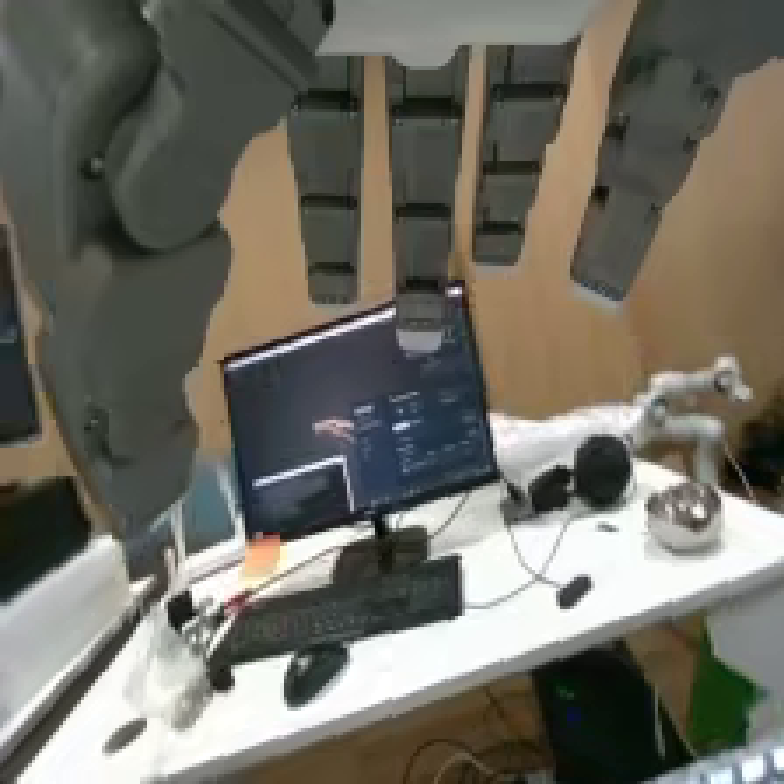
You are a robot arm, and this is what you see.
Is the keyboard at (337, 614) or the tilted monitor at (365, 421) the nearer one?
The keyboard.
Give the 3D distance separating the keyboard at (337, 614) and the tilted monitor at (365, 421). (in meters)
0.306 meters.
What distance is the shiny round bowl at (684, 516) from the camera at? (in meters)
0.755 meters.
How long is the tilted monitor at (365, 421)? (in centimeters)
53.6 centimeters.
